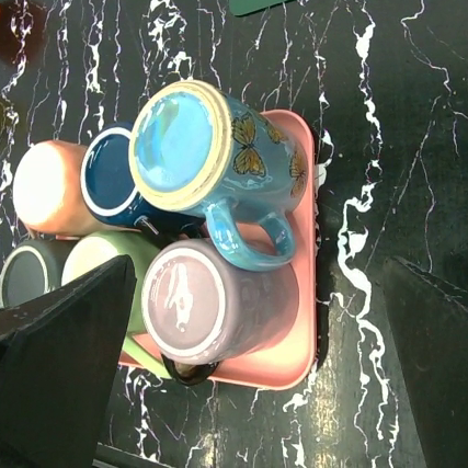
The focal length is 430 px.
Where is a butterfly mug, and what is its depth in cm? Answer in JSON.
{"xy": [207, 158], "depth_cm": 25.0}
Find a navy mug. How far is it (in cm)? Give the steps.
Position in the image: (115, 202)
Edges: (92, 142), (157, 233)
Size in the image = sqrt((157 - 92)^2 + (233 - 142)^2) = 112 px
True size: about 9.2 cm
Distance = focal length * true size / size in the image = 430 * 9.2 / 112 = 35.3 cm
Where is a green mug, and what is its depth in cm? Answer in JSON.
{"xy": [98, 248], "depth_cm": 32.5}
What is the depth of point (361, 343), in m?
0.308
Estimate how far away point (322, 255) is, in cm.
33.1
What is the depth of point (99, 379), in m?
0.118
